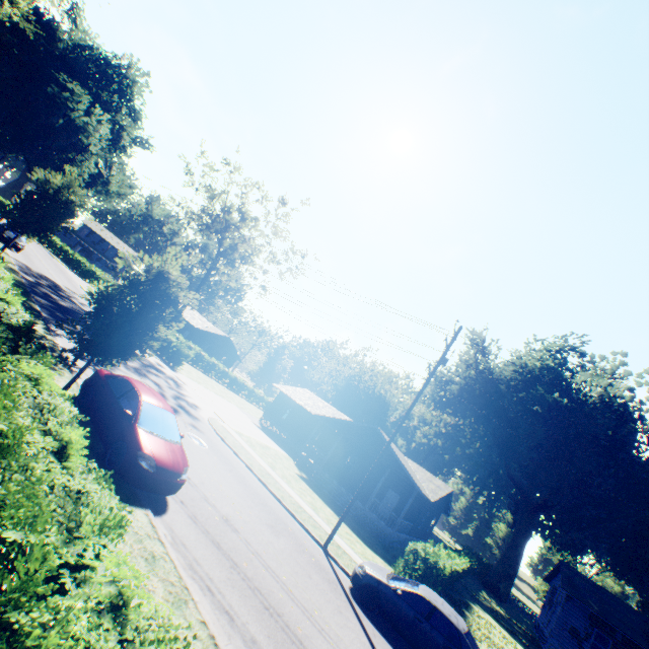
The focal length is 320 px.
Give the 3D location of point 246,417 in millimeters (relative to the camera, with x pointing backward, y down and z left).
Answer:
(-34781, 9945, 8315)

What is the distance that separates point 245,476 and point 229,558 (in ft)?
24.6

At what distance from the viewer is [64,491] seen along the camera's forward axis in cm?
366

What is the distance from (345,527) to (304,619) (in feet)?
42.3

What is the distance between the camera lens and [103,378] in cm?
1006

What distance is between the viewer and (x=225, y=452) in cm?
1664

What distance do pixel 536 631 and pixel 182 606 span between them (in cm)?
4027

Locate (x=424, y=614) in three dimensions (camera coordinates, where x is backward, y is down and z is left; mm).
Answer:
(-10531, 9396, -3242)

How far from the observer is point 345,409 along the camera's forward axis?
216 ft

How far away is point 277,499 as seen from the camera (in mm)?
15422

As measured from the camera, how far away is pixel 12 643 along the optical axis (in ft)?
7.38

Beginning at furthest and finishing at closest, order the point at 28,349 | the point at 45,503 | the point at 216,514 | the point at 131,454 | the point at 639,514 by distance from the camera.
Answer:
1. the point at 639,514
2. the point at 216,514
3. the point at 131,454
4. the point at 28,349
5. the point at 45,503

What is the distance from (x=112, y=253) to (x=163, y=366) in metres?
60.0

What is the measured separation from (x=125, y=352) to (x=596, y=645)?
122 feet

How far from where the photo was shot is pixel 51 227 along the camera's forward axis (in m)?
21.5

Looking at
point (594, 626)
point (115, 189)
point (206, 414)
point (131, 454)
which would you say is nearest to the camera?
point (131, 454)

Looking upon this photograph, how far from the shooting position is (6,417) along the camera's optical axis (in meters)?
3.92

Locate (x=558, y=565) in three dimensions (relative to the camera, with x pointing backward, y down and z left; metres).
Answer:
(-30.80, 22.86, -22.18)

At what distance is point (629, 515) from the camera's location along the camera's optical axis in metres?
36.9

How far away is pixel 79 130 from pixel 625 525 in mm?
75278

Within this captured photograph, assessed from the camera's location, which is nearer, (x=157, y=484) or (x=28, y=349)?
(x=28, y=349)

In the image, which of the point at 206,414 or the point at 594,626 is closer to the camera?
the point at 206,414

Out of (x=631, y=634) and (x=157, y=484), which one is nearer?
(x=157, y=484)
